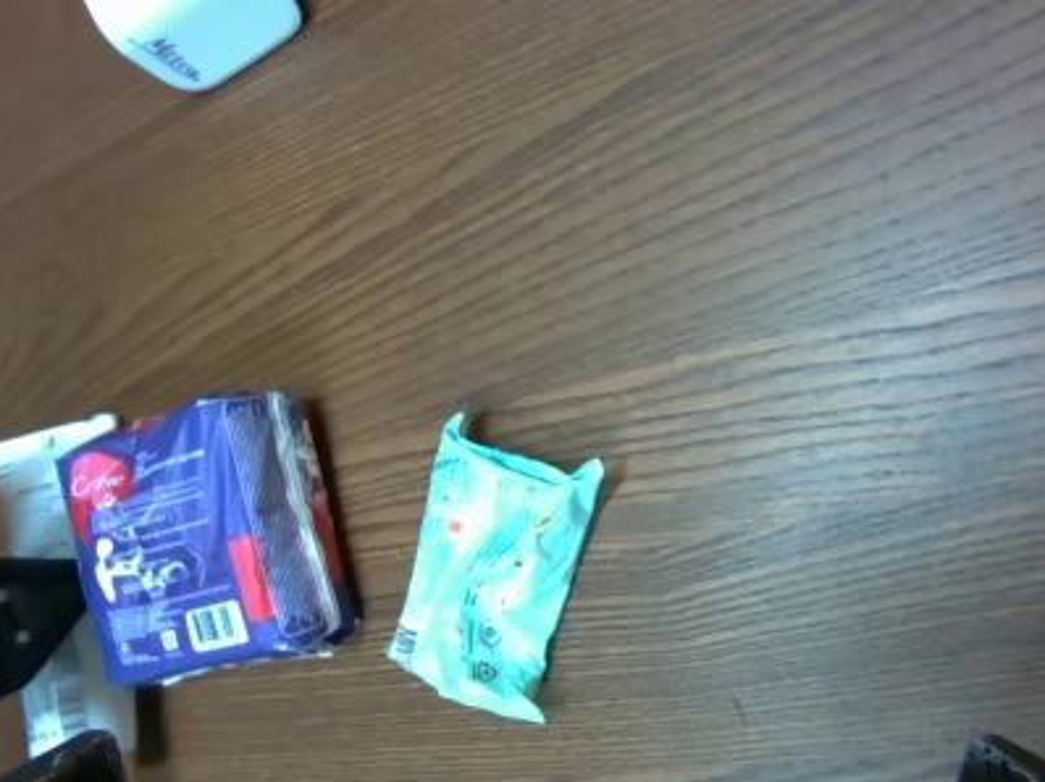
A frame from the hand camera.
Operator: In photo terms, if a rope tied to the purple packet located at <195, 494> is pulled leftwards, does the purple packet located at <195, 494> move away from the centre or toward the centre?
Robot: away from the centre
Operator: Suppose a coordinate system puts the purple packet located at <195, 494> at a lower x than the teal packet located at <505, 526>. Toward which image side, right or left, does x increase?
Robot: right
